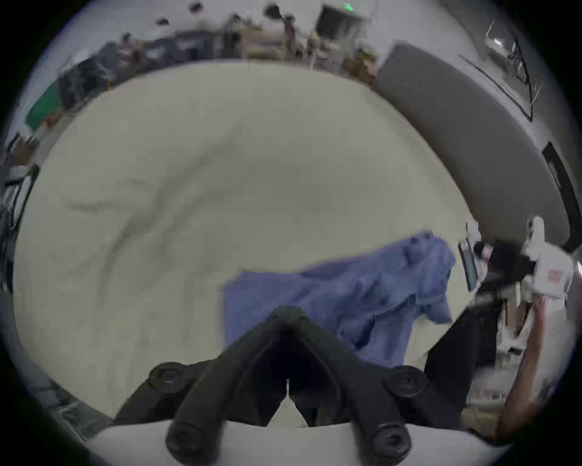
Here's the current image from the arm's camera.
### I want to know how far the spot at pixel (185, 173) is from the camera.
25.9 cm.

### Can you see whether the spot at pixel (188, 337) or the spot at pixel (144, 219) is farther from the camera?
The spot at pixel (144, 219).

### How much distance separates the camera from the spot at pixel (425, 229)?
33.7 cm.

